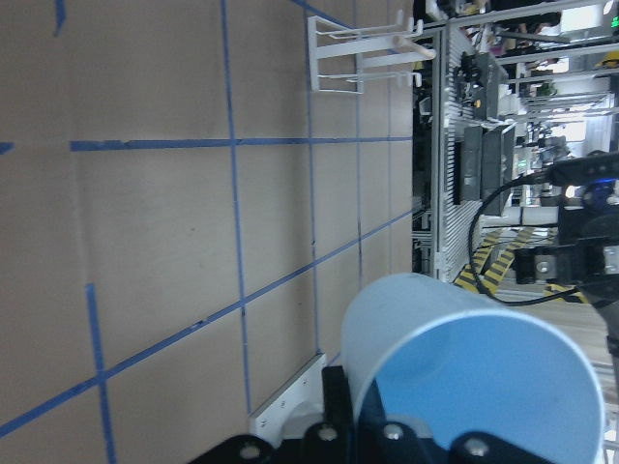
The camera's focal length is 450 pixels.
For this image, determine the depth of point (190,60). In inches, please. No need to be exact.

22 inches

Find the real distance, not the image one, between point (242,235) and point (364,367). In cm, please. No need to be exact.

56 centimeters

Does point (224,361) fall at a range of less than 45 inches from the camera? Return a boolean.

true

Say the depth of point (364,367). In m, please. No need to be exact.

0.14 meters

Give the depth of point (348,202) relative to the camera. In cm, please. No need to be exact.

103 centimeters

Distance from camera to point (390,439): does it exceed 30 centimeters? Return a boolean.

false

